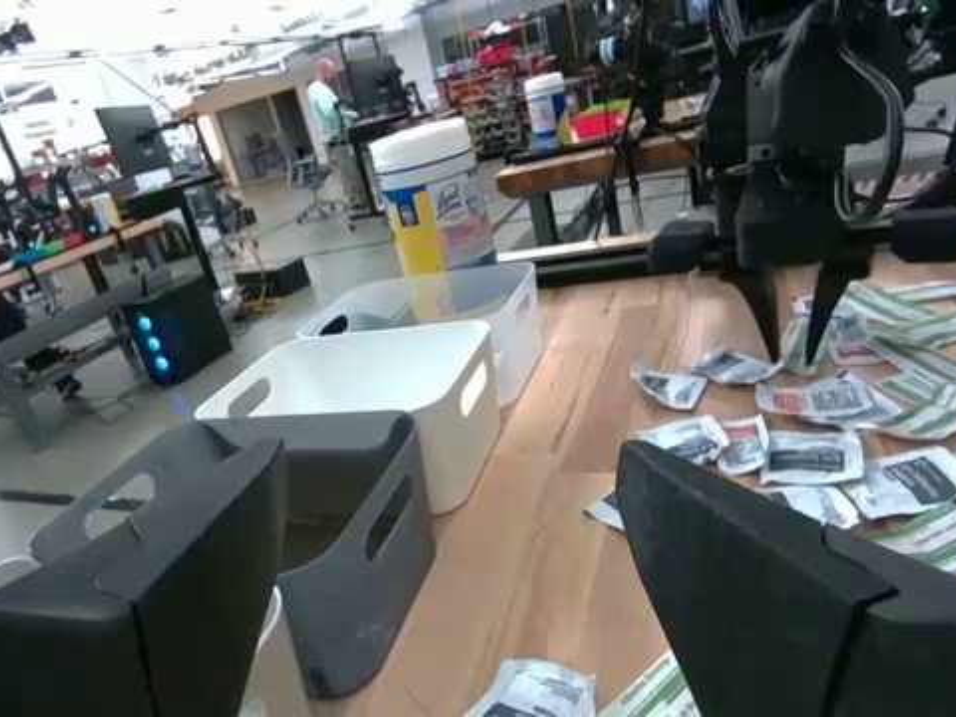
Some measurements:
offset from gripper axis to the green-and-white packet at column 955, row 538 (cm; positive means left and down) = -24, 12
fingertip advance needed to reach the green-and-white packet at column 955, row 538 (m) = 0.15
